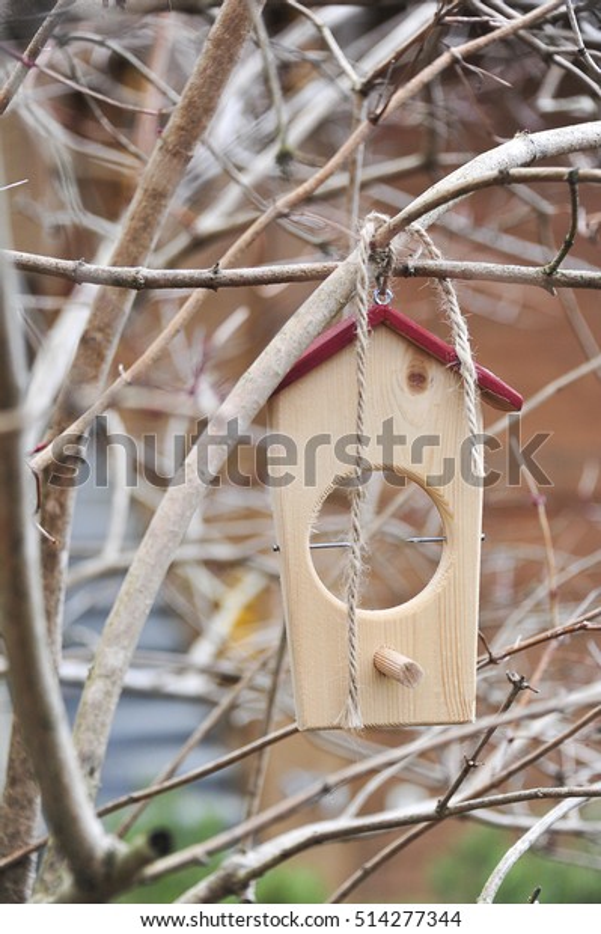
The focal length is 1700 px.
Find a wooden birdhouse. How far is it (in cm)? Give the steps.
Location: (404, 448)
Opposite edges: (374, 306), (386, 725)
Size in the image = √((386 - 374)² + (725 - 306)²) = 419 px
Physical size ≈ 18.0 cm
Depth = focal length · physical size / size in the image = 1700 · 18.0 / 419 = 73.0 cm
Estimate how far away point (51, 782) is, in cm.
53.8
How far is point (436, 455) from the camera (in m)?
0.74
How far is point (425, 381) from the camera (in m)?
0.73
